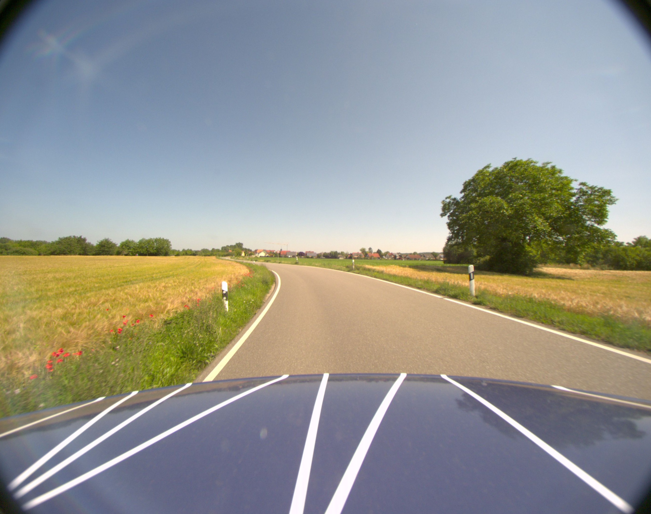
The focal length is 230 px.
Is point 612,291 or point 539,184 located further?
point 539,184

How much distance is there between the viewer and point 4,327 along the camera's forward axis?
5692 millimetres

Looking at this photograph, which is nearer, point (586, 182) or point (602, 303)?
point (602, 303)

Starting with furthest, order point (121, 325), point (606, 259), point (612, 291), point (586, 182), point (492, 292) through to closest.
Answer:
point (606, 259) > point (586, 182) > point (612, 291) > point (492, 292) > point (121, 325)

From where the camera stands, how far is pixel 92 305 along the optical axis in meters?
7.70

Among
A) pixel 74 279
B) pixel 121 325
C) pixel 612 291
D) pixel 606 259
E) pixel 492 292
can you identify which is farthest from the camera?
pixel 606 259

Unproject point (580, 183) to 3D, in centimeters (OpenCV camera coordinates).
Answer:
(2806, -839, 2528)

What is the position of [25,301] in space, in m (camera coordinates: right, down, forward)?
(-11.76, 1.64, 8.94)

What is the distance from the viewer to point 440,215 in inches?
1442

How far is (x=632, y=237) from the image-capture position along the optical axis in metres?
51.2

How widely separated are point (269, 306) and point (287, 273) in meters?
14.0

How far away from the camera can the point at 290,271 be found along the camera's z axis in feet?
81.3

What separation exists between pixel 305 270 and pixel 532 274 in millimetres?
29357

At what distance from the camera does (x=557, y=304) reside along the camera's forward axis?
29.8 ft

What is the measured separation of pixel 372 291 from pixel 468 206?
29.6 m

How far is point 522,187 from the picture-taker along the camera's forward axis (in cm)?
2651

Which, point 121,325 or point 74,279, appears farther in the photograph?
point 74,279

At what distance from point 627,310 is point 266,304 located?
12499mm

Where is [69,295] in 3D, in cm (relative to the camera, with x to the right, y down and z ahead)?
(-1181, 164, 1049)

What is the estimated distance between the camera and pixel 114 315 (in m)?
6.77

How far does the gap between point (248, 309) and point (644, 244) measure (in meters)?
82.0

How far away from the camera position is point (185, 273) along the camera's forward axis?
22101mm

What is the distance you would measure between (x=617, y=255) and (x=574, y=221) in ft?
95.6
